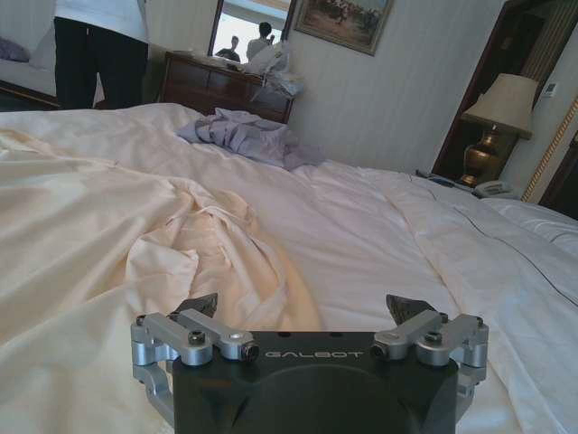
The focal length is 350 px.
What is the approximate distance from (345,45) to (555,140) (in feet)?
6.618

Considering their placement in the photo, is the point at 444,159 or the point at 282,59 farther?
the point at 444,159

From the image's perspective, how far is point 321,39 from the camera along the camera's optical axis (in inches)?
130.52

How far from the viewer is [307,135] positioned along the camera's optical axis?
361.1 cm

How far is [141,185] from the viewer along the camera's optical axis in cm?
60.8

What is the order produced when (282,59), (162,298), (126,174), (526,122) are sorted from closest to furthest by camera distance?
(162,298) < (126,174) < (526,122) < (282,59)

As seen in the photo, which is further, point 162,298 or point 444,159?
point 444,159

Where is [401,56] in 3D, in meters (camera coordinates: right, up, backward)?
(1.103, 1.539, -3.322)

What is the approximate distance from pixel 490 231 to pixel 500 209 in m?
0.847

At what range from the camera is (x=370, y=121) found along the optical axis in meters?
3.535

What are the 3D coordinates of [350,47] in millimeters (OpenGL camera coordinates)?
(624, 1622, -3320)

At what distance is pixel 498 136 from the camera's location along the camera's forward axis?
226.7 centimetres

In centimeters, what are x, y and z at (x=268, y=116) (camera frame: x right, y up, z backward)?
(-14.0, 90.6, -310.5)

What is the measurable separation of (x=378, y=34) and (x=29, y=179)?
3439 millimetres

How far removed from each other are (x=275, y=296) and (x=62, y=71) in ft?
5.233

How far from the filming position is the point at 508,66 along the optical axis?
3.094m

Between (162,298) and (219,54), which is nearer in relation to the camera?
(162,298)

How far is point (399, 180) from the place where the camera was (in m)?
1.395

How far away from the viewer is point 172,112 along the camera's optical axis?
1.549 m

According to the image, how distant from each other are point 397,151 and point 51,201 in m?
3.511

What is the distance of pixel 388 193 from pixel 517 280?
0.689 metres

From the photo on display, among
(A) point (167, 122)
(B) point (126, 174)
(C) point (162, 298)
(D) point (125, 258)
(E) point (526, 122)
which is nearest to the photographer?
(C) point (162, 298)

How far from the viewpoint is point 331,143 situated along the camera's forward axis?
3.629 m
